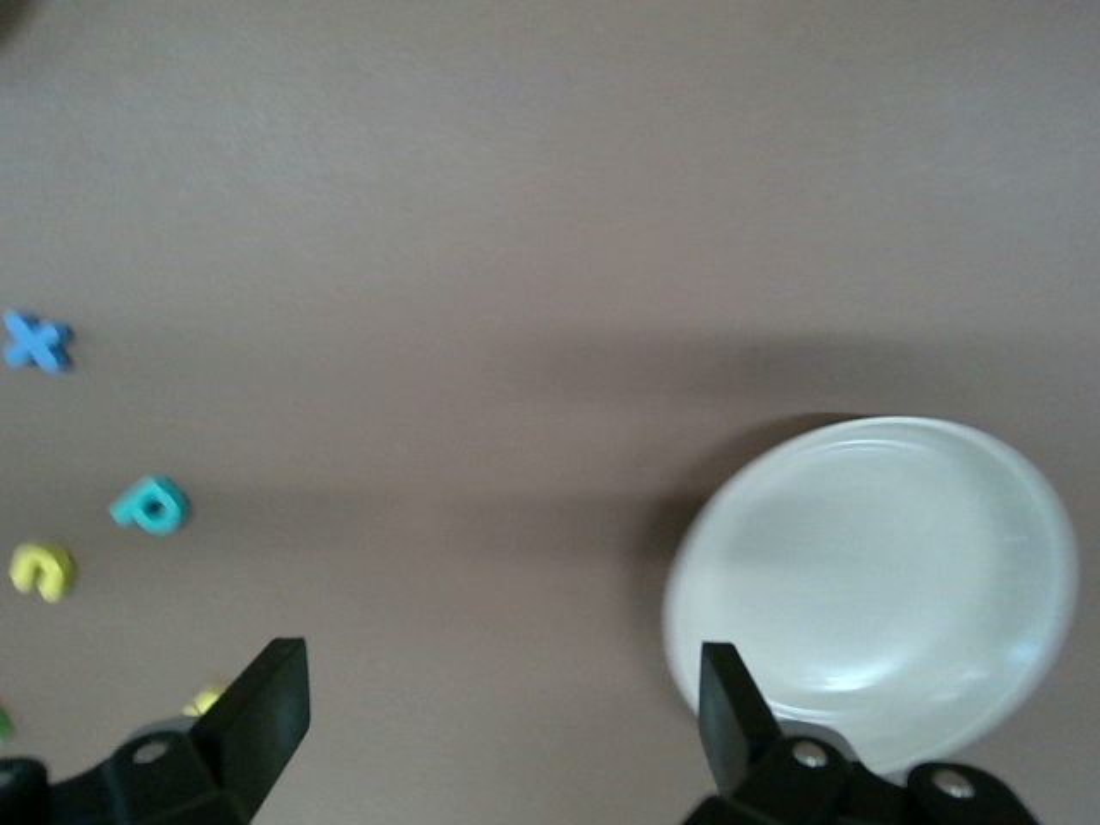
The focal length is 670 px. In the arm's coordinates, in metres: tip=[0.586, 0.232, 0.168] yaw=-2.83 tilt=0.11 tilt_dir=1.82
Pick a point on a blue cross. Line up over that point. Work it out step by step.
Blue cross: pixel (36, 342)
Going straight down, the gripper lands at: (531, 457)
Error right in the image ≈ -0.231 m
Error up in the image ≈ 0.060 m
Image right, in the arm's axes = (cos(yaw), sin(yaw)) = (cos(-2.83), sin(-2.83)) = (-0.952, -0.307)
Image up, in the arm's axes = (-sin(yaw), cos(yaw)) = (0.307, -0.952)
Move = error right × image right + error up × image up = -0.231 × (-0.952, -0.307) + 0.060 × (0.307, -0.952) = (0.238, 0.014) m
New position = tip + move = (0.586, 0.232) + (0.238, 0.014) = (0.824, 0.246) m
Length of the move = √(0.238² + 0.014²) = 0.238 m
Lined up to begin with (within 0.02 m)? 0.238 ≥ 0.02, so no
